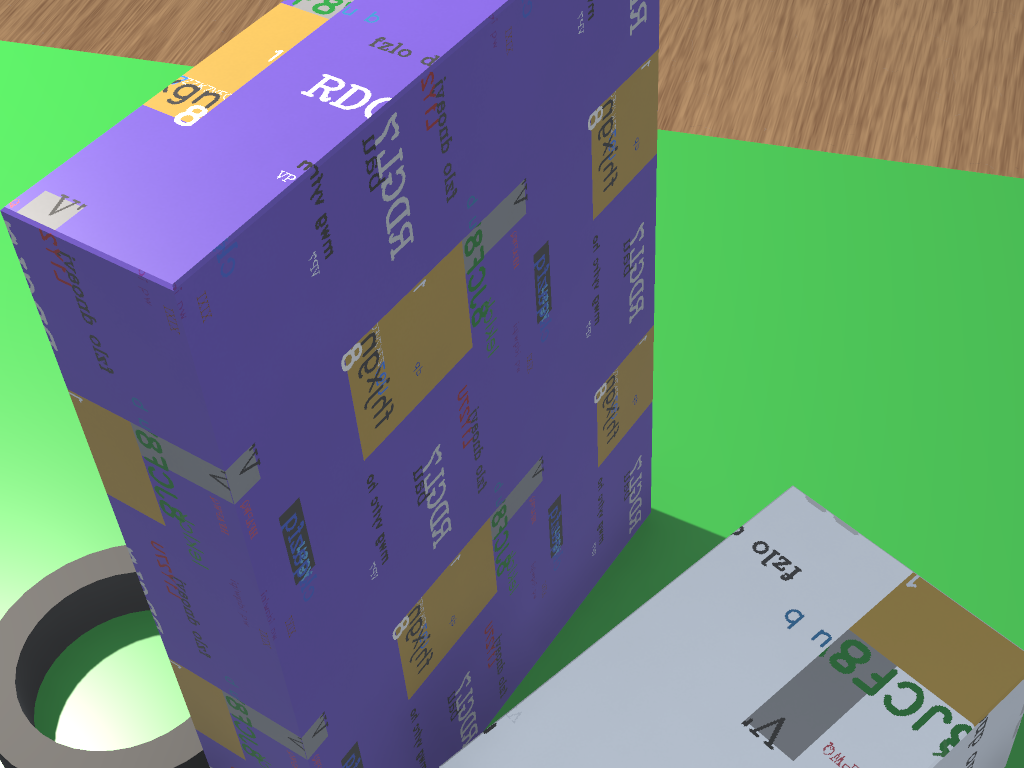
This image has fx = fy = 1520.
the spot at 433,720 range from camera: 20 inches.
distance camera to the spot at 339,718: 17 inches.
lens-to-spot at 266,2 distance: 86 inches.
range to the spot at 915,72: 78 inches.
